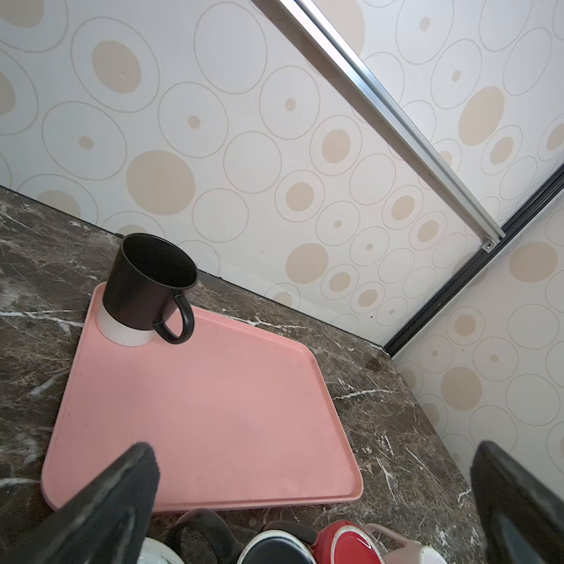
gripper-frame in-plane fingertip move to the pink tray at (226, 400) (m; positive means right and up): (-0.111, -0.227)
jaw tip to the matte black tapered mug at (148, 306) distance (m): 0.305
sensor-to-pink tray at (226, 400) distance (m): 0.411
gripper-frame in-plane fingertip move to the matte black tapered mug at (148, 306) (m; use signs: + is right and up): (-0.178, -0.089)
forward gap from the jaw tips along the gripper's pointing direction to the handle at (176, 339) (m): 0.229
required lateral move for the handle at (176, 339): left
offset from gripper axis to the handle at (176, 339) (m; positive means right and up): (-0.153, -0.128)
